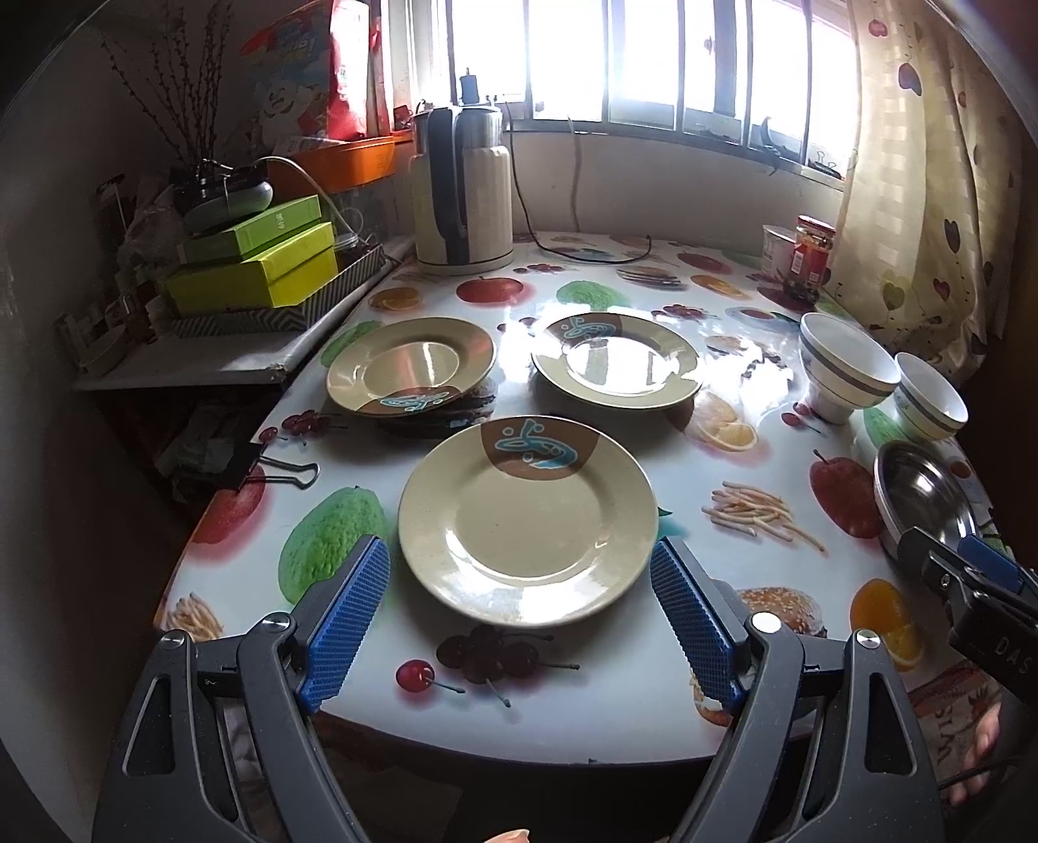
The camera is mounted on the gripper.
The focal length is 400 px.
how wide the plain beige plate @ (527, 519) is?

14.7 cm or so.

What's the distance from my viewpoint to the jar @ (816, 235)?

It's roughly 40.3 cm from the lens.

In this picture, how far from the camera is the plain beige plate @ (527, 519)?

23.0 cm.

